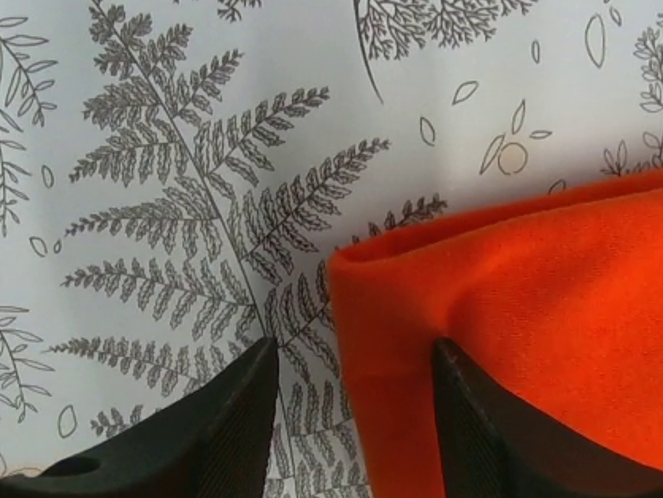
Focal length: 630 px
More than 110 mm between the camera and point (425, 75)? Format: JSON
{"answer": true}
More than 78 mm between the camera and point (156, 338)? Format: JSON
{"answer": true}
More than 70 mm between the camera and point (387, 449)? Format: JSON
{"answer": true}
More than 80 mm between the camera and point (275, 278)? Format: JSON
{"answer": true}
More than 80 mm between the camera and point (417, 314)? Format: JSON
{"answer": true}
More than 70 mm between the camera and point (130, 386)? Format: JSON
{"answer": true}
